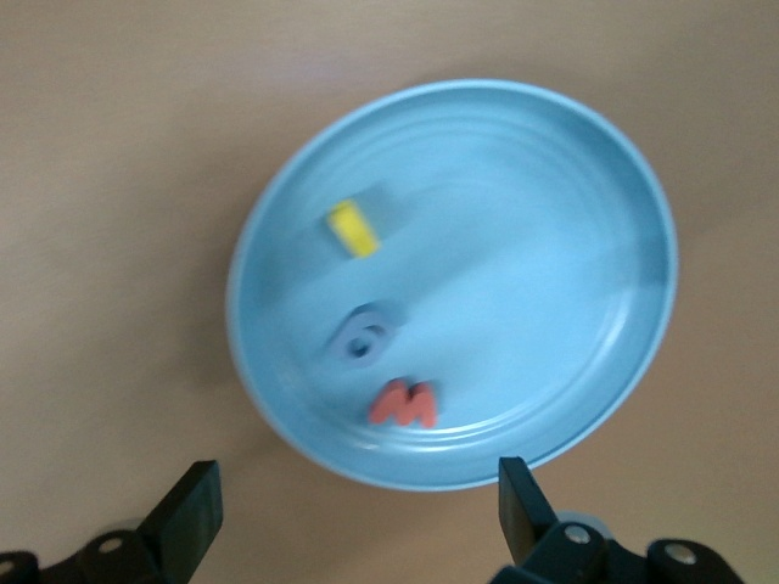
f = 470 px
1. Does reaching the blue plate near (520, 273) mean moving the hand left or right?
Pretty sure it's right.
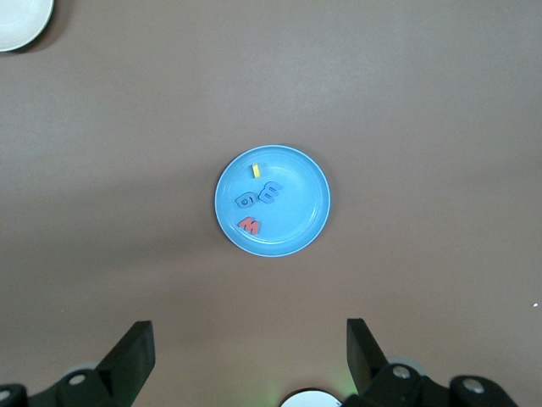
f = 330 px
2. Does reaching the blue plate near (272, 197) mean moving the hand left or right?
Pretty sure it's right.
